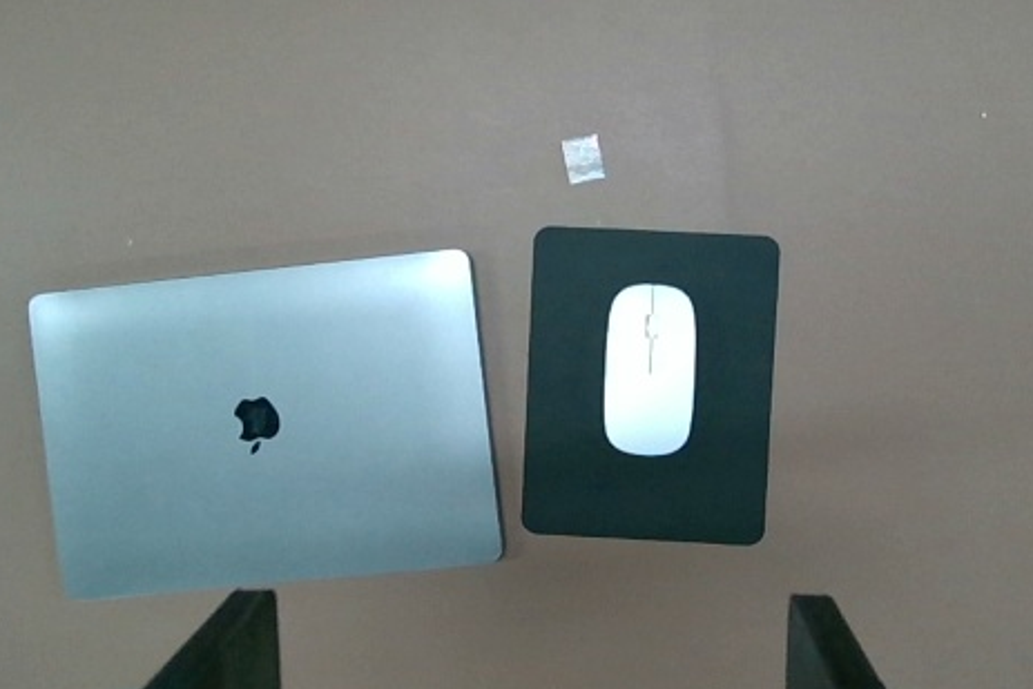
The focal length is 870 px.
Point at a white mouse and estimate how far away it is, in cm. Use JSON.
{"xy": [650, 384], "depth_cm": 58.0}
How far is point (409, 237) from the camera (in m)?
0.58
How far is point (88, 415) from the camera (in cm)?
58.3
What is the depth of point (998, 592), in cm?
57.8
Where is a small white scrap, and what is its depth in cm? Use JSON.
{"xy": [578, 150], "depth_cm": 57.9}
